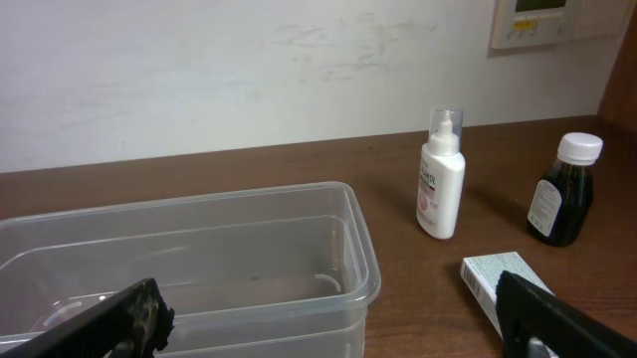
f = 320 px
Distance of the container at (257, 258) from the gripper fingertips?
Answer: Approx. 227 millimeters
What's the lateral misalignment of the white bottle at (441, 157) relative to the jaws?
Answer: Right by 121 millimeters
Ignoring left-right and up-down, how far ahead of the fingers along the tool axis is the white cap at (580, 144)?
Answer: Approx. 203 millimeters
Tell me the distance from the viewpoint to the white bottle at (441, 157).
Answer: Approx. 315 millimeters
Looking at this photo, what's the depth of the dark bottle at (562, 198)?
Answer: Approx. 307 millimeters
Is the dark bottle at (562, 198) leftwards compared to the claw? Yes or no?
Answer: No
